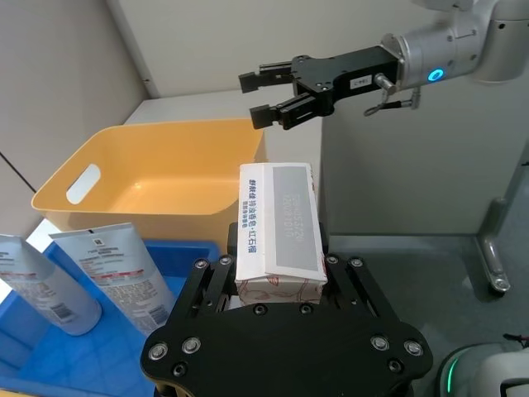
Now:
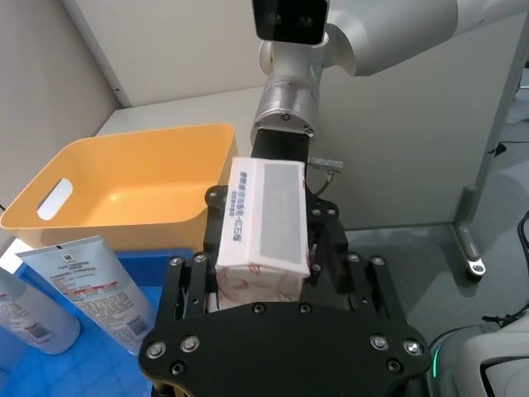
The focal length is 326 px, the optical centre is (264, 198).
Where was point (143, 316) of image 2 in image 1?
[166, 305]
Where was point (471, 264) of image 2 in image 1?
[494, 279]
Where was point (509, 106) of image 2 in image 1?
out of view
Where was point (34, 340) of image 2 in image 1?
[57, 319]
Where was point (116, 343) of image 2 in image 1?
[136, 330]
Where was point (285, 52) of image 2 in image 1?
moved
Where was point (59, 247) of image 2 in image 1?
[90, 231]
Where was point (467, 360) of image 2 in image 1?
[485, 378]
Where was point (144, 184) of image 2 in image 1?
[169, 175]
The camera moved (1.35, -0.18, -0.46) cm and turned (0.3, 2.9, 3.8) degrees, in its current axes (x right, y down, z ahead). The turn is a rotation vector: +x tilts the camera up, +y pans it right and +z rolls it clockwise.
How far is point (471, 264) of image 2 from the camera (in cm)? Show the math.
Same point in image 1: (494, 279)
Lens distortion: small
Corrected for the turn = (494, 279) rotated by (-0.3, -2.9, -3.8) degrees = (475, 264)
Shift in x = 475 − 471 = 4 px, too small to triangulate
Depth ≈ 128.9 cm
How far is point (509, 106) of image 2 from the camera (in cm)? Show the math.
Same point in image 1: out of view, so can't triangulate
Depth ≈ 98.8 cm
